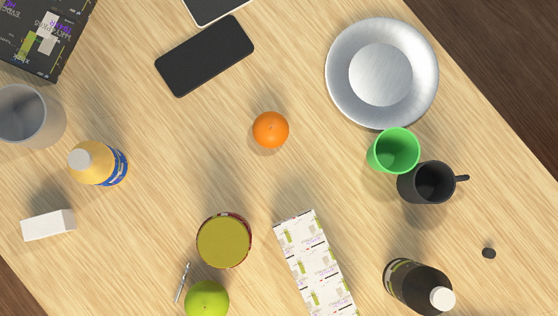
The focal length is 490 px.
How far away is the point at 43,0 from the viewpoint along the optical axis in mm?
794

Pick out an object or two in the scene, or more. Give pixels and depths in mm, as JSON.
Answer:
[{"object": "cap", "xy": [489, 253], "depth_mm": 813}, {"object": "mug", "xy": [428, 183], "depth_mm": 830}, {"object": "block", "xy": [48, 224], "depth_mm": 746}, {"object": "jar", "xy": [224, 240], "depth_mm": 686}]

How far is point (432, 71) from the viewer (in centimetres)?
83.8

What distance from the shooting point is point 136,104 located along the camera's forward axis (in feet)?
2.691

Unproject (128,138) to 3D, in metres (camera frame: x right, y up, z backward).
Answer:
(-0.252, 0.033, -0.814)

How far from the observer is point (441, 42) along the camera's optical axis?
5.548ft

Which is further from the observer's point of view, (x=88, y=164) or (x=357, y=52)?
(x=357, y=52)

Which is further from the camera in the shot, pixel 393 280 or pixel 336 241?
pixel 336 241

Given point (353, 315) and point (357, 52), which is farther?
point (357, 52)

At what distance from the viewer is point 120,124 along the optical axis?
0.816m

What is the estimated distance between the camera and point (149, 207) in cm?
80.5

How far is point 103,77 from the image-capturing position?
82.1cm

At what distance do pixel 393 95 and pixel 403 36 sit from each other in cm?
10.4

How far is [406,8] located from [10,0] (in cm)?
66.6

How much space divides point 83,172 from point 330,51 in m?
0.441

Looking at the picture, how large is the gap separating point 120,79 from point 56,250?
0.301 m

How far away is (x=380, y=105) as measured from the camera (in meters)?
0.838

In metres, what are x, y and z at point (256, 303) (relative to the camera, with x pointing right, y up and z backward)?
(-0.037, -0.239, -0.800)
